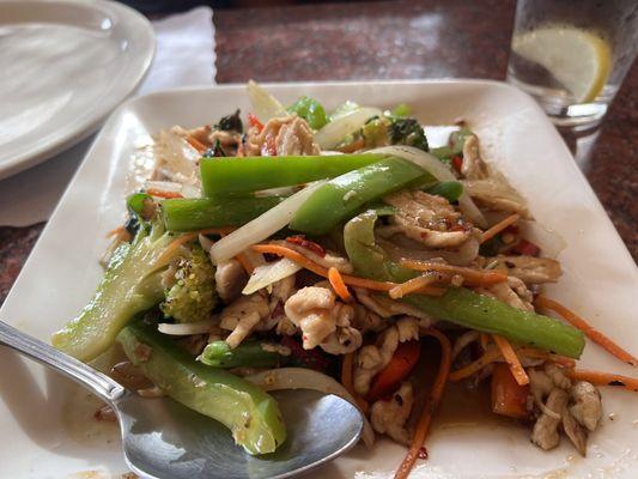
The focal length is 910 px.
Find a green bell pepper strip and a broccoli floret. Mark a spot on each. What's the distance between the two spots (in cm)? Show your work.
Green bell pepper strip: pixel (459, 297), depth ≈ 30.5 cm
Broccoli floret: pixel (121, 292), depth ≈ 31.7 cm
Difference in the image plane ≈ 11.6 cm
Depth difference = 31.7 - 30.5 = 1.2 cm
Distance = √(difference in the image plane² + depth difference²) = √(11.6² + 1.2²) = 11.7 cm
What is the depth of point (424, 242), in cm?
31.7
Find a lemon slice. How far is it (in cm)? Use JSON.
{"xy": [569, 58], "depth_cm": 42.8}
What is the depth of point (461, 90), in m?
0.43
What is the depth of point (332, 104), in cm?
43.4
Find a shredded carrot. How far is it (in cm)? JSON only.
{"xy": [324, 271], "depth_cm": 30.8}
